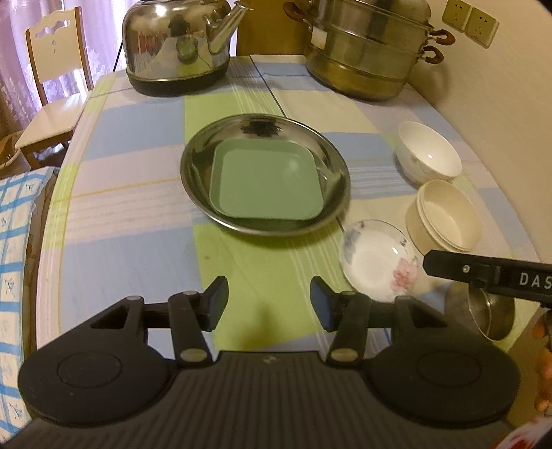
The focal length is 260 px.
line length pixel [486, 233] to the steel kettle seen at [176, 48] ... 639 mm
dist the stacked steel steamer pot seen at [365, 52] to the green square plate seen at [265, 185] ... 344 mm
closest to lens, the desk seen at [145, 207] or the white bowl seen at [427, 155] ... the desk
depth reading for the green square plate seen at [265, 185] ... 329 mm
farther one between pixel [455, 264] and the stacked steel steamer pot seen at [365, 52] ... the stacked steel steamer pot seen at [365, 52]
distance from camera to the steel kettle seen at [176, 48] ... 360 mm
